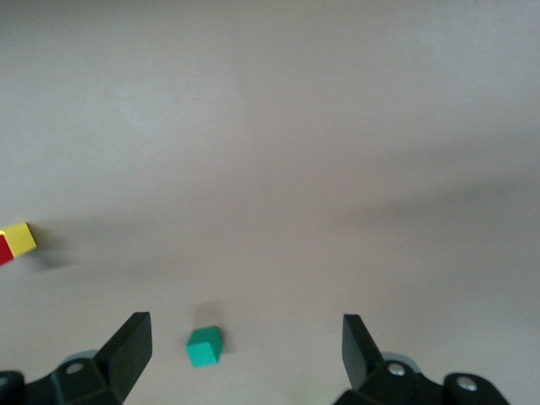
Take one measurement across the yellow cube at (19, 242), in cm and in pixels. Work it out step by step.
True span ≈ 5.0 cm
Edge pixels: (12, 226), (24, 252)
Span in the image = √((24 - 12)² + (252 - 226)²) = 29 px
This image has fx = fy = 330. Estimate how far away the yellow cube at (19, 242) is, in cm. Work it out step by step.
Distance = focal length × true span / span in the image = 330 × 5.0 / 29 = 56.9 cm
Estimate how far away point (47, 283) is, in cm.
62.5
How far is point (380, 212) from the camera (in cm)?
54.3
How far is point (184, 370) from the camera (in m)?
0.657
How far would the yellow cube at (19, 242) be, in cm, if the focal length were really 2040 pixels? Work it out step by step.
Distance = focal length × true span / span in the image = 2040 × 5.0 / 29 = 351.7 cm
